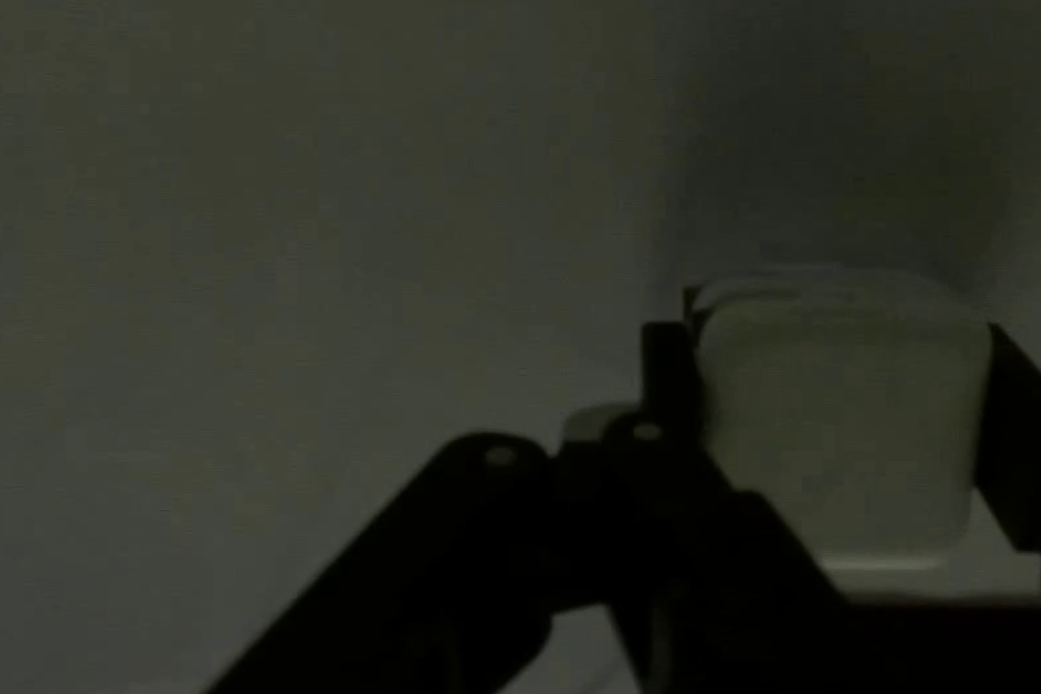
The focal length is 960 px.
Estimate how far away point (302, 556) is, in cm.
20.2
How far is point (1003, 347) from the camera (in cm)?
15.5
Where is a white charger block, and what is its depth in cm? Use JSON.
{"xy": [844, 352], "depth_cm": 14.4}
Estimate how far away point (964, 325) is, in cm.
14.4
